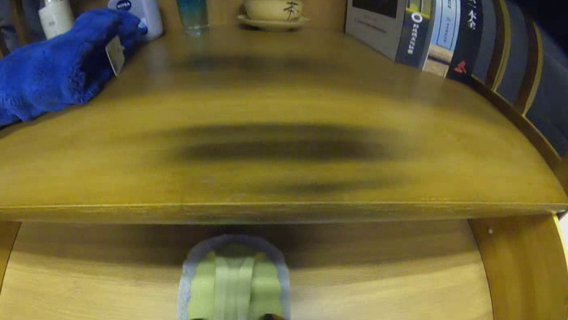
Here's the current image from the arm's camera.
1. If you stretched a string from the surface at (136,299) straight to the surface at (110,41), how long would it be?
251 mm
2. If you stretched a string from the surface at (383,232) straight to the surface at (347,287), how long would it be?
63 mm
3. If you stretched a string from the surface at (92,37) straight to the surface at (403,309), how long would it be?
332 mm
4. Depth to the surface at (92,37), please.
138 mm
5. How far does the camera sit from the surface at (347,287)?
160 mm
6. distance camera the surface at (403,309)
148 mm
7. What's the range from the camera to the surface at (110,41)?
172 mm
